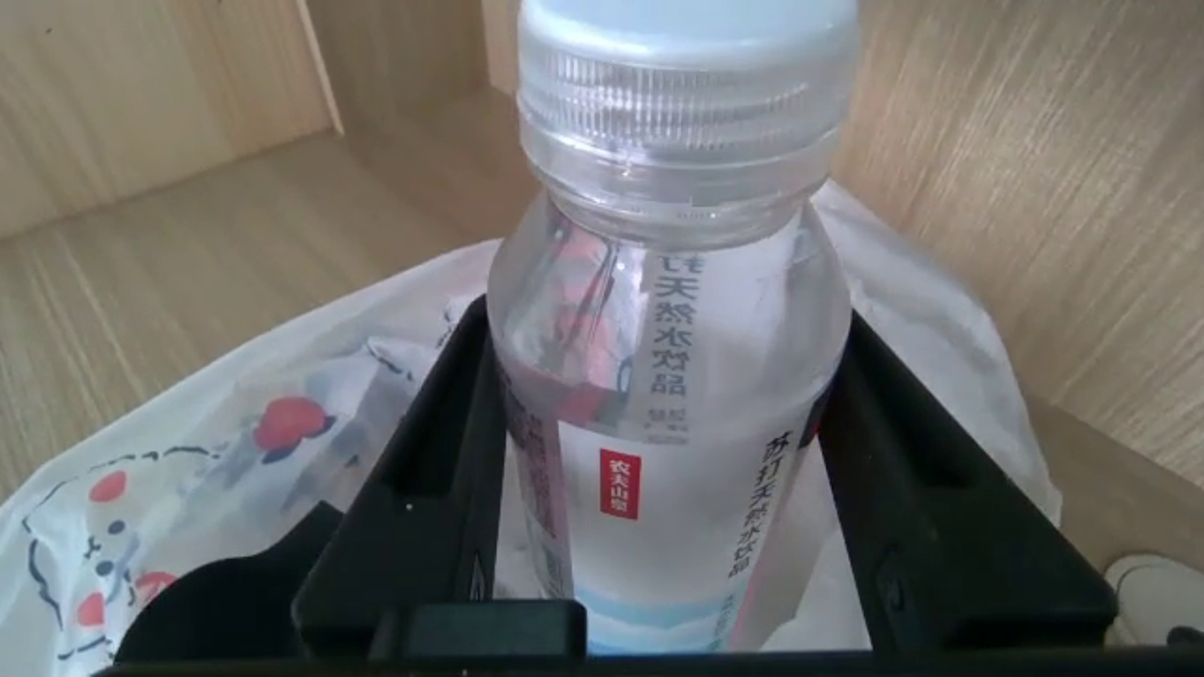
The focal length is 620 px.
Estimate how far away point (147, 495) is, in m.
0.204
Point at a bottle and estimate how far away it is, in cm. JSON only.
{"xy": [670, 294], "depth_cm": 7.5}
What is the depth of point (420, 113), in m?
0.492
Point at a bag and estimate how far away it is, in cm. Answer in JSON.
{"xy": [177, 491], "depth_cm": 21.1}
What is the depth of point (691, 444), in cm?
8.3
